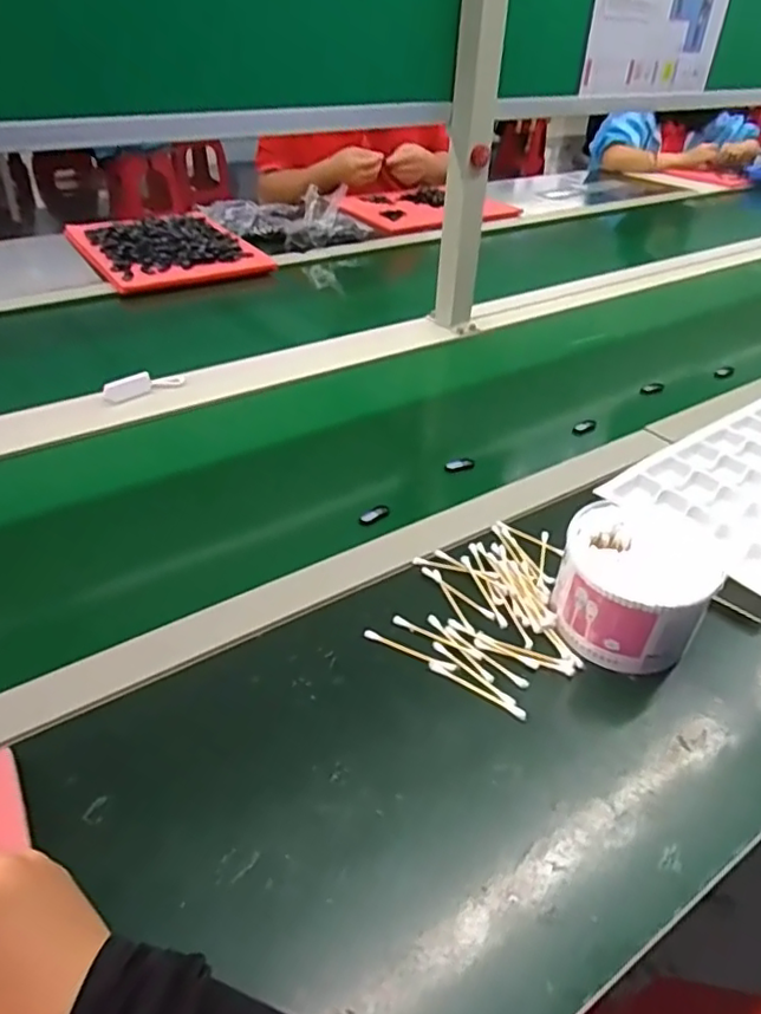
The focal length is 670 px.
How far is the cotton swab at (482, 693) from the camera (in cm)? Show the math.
Edges: (429, 661), (526, 716)
True span: about 7.8 cm
Span in the image = sqrt((526 - 429)^2 + (716 - 661)^2) = 112 px
Distance from the camera = focal length * true span / span in the image = 670 * 7.8 / 112 = 46.7 cm
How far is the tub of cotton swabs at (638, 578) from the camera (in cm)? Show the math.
Edges: (555, 579), (725, 579)
True span: about 12.9 cm
Span in the image = 725 - 555 = 170 px
Distance from the camera = focal length * true span / span in the image = 670 * 12.9 / 170 = 50.8 cm
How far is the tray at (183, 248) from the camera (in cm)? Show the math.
Edges: (64, 229), (275, 267)
True span: about 37.7 cm
Span in the image = sqrt((275 - 64)^2 + (267 - 229)^2) = 214 px
Distance from the camera = focal length * true span / span in the image = 670 * 37.7 / 214 = 118.0 cm
